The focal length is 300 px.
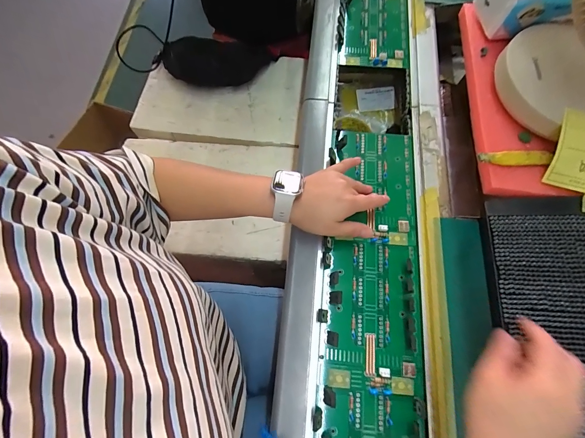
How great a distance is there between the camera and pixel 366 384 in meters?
0.353

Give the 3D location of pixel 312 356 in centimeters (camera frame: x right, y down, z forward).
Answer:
(2.4, 16.4, 36.0)

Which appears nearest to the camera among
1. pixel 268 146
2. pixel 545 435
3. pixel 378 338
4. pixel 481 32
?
pixel 545 435

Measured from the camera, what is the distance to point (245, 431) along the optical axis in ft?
1.505

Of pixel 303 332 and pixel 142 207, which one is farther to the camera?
pixel 303 332

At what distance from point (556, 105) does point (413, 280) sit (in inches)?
11.57

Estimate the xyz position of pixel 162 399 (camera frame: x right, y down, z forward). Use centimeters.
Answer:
(-9.4, 13.1, 21.8)

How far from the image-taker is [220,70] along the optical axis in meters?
0.841

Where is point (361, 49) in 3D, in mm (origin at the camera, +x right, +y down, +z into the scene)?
(123, -304, 539)

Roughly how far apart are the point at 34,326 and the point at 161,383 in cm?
9.3

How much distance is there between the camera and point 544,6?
420 mm

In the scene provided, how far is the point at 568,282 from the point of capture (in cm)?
34.2

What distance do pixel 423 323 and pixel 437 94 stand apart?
0.352 meters

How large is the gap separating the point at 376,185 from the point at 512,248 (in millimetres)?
185

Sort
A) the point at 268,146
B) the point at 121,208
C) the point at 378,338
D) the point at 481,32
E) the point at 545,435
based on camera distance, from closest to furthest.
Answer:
the point at 545,435 < the point at 121,208 < the point at 378,338 < the point at 481,32 < the point at 268,146

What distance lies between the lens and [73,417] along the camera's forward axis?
17.4cm

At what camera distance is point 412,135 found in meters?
0.467

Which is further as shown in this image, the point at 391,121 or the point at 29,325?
the point at 391,121

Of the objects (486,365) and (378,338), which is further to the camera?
(378,338)

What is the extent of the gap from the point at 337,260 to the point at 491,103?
324 mm

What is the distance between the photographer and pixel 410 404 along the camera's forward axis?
343mm

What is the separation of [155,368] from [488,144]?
0.473 metres

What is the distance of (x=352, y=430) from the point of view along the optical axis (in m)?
0.337
